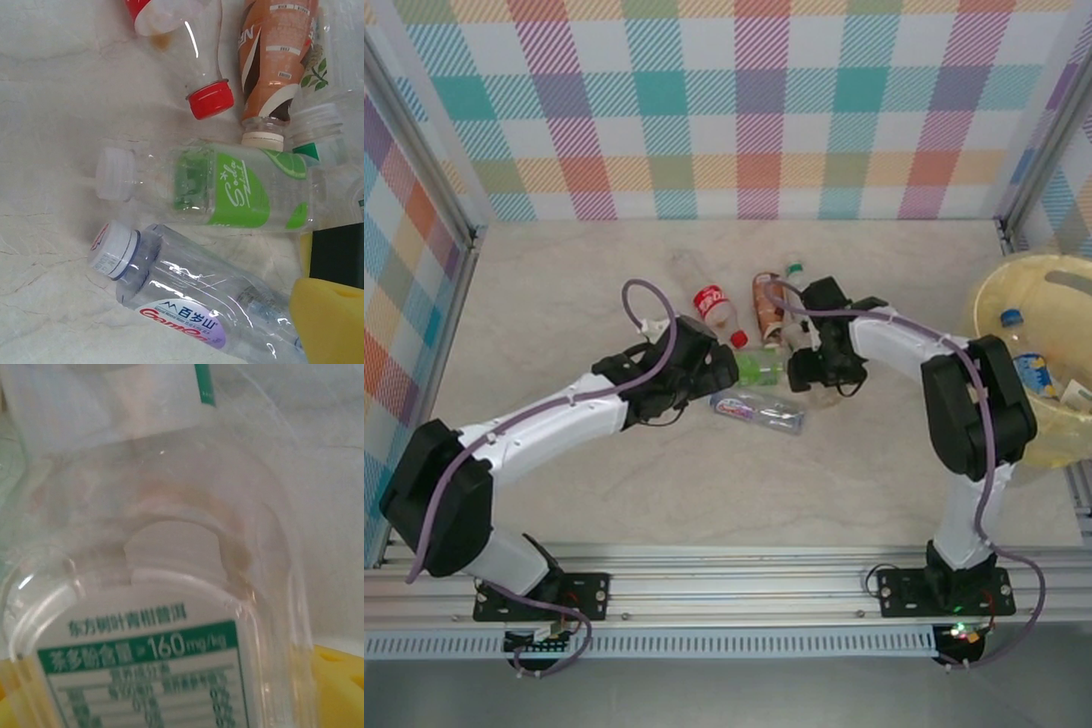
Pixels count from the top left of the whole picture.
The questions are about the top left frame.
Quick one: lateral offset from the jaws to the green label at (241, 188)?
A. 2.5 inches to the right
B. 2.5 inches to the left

A

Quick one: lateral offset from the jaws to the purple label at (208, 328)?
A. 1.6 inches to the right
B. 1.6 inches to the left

A

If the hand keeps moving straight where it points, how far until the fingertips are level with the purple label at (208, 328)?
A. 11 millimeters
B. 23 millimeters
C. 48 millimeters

C

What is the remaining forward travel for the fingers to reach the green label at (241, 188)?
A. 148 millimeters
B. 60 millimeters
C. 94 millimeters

C

